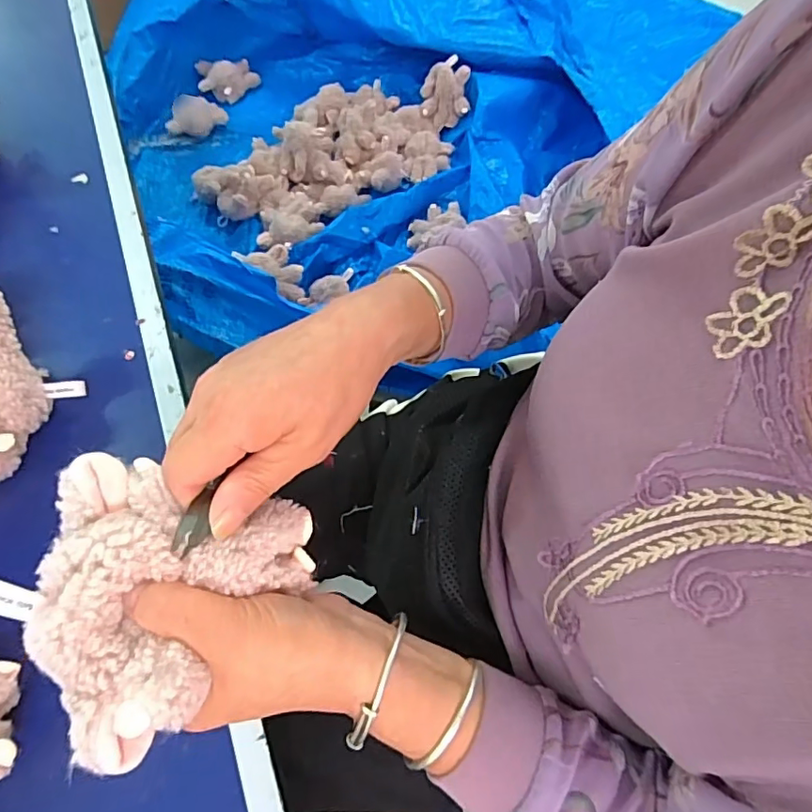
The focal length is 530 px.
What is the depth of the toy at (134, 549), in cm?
25.0
